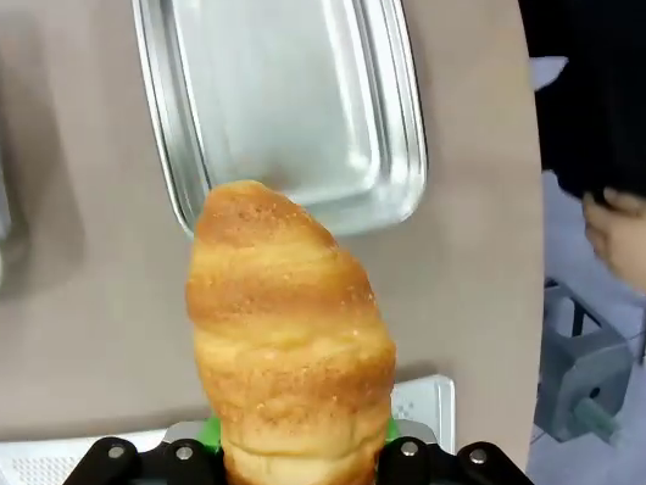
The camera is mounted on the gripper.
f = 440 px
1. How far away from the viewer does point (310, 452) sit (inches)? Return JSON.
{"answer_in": 3.6}
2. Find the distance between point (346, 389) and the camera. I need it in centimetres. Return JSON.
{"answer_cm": 9.3}
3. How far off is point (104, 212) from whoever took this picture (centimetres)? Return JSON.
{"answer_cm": 25.2}
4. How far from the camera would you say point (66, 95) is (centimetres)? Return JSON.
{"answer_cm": 23.2}
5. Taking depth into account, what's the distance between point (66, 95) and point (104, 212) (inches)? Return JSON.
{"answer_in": 3.2}
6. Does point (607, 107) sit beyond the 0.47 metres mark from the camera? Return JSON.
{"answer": false}
